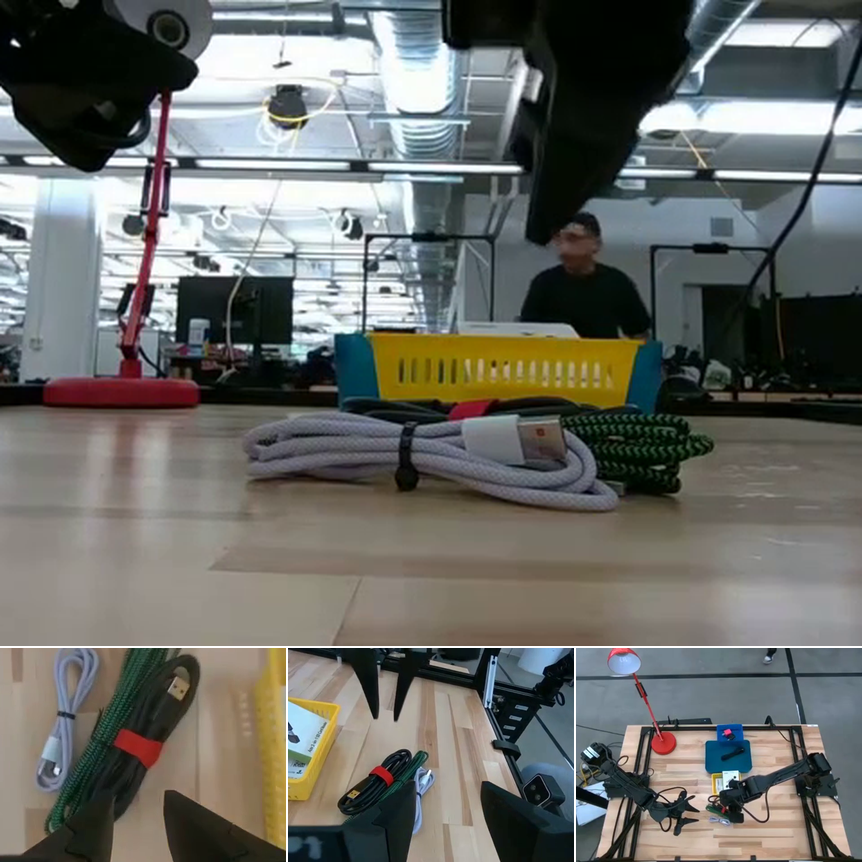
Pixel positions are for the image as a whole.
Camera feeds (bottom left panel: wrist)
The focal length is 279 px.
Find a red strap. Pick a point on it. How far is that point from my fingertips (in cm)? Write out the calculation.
Where the fingertips would meet: at (140, 800), depth: about 10.9 cm
Red strap: at (137, 747), depth: about 18.5 cm
Forward = object depth - fingertip depth = 18.5 - 10.9 = 7.6 cm
Right of the fingertips: about 0.6 cm
Down from the fingertips: about -2.3 cm
Straight-line distance = sqrt(forward^2 + right^2 + down^2) = sqrt(7.6^2 + 0.6^2 + (-2.3)^2) = 8.0 cm
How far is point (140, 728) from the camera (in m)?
0.186
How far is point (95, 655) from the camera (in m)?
0.210
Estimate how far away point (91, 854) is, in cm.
6.0
